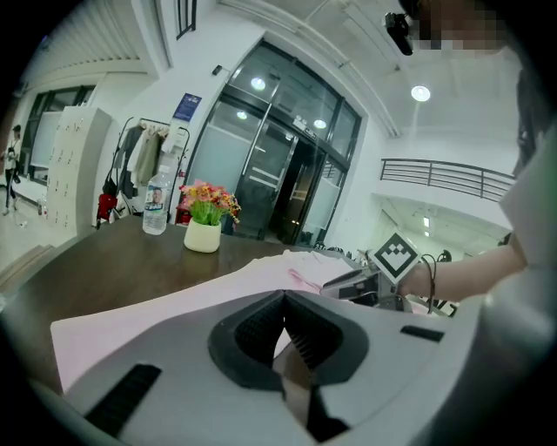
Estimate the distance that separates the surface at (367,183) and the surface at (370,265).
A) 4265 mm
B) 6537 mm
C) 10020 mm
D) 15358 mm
A) 4265 mm
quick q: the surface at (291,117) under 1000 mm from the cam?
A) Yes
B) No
B) No
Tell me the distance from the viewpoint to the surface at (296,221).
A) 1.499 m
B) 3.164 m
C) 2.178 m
B) 3.164 m
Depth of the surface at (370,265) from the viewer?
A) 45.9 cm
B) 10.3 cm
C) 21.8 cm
C) 21.8 cm
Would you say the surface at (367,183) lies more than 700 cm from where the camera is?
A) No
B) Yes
A) No
